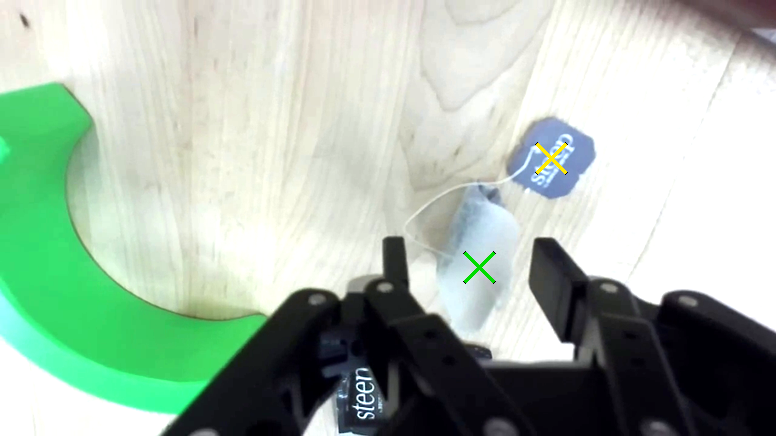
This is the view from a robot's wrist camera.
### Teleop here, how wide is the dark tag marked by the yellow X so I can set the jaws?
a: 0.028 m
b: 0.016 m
a

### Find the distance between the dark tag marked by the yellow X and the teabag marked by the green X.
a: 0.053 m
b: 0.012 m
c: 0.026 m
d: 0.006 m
a

